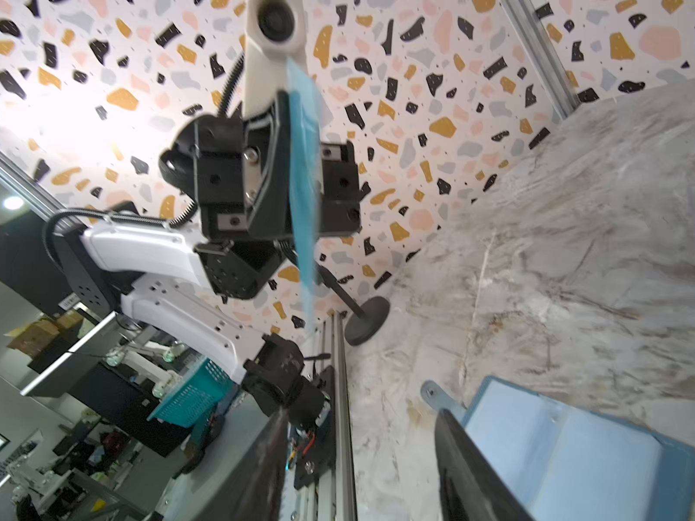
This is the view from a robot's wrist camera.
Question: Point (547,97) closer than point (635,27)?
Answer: no

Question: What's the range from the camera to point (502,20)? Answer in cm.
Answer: From the viewpoint of this photo, point (502,20) is 61.4 cm away.

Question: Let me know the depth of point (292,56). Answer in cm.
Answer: The image puts point (292,56) at a depth of 18.3 cm.

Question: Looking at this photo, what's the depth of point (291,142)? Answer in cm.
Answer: Relative to the camera, point (291,142) sits at a depth of 11.8 cm.

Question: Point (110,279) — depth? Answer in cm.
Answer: In camera coordinates, point (110,279) has a depth of 39.3 cm.

